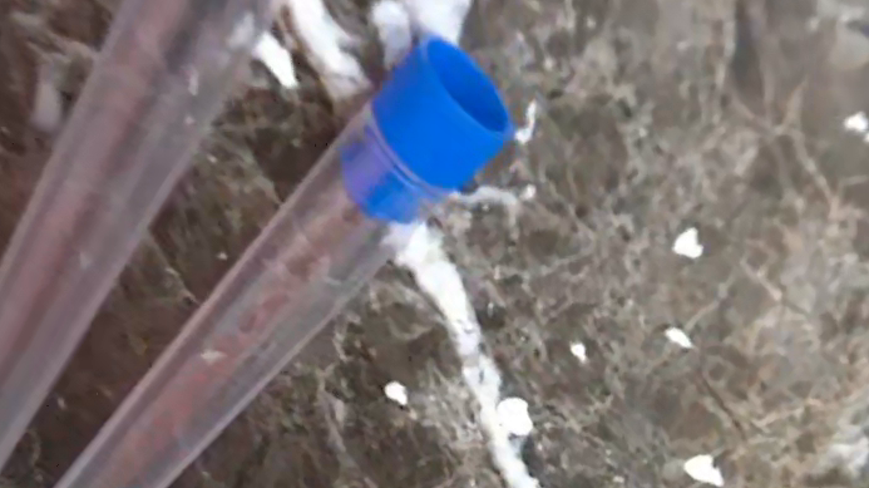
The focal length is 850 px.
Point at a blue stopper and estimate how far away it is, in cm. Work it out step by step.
Pixel: (433, 127)
Endpoints: (356, 200), (483, 73)
Size in pixels = sqrt((483 - 356)^2 + (200 - 73)^2) = 180 px
True size ≈ 2.4 cm
Distance = focal length * true size / size in pixels = 850 * 2.4 / 180 = 11.3 cm
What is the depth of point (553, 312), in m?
0.133
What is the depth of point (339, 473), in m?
0.157
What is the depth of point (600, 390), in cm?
14.2
